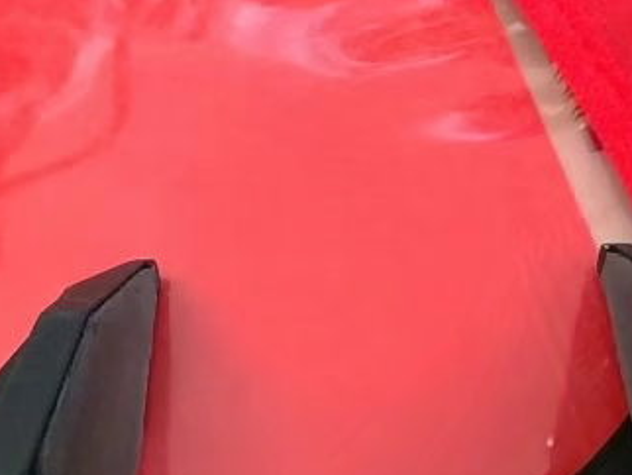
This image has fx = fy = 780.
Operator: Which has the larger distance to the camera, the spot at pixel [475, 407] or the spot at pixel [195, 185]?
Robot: The spot at pixel [195, 185]
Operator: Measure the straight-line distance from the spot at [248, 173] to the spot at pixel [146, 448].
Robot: Approximately 5.1 cm
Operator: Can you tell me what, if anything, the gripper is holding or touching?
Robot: Nothing can be seen held between the jaws, though it isn't clear whether their tips are touching the glossy red surface.
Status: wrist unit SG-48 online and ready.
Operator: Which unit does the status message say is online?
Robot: Wrist unit SG-48
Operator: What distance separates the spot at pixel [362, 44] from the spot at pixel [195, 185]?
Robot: Approximately 4.5 cm
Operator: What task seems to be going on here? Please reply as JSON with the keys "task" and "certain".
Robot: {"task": "unclear; perhaps approaching or handling something with a smooth, shiny red surface", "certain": false}
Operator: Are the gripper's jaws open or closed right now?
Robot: The gripper is open, with its two dark jaws set wide apart.
